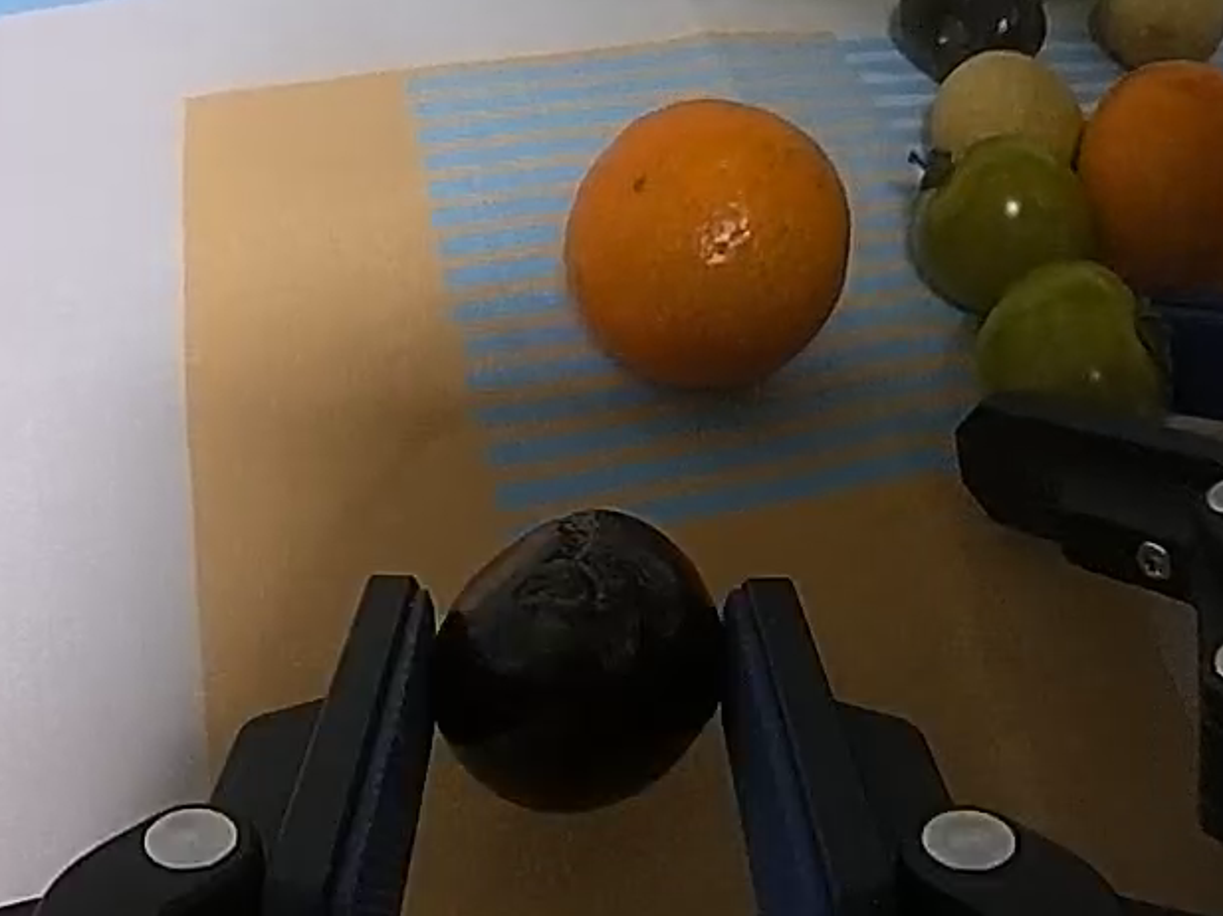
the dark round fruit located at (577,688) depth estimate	10.4 cm
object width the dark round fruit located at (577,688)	2.9 cm
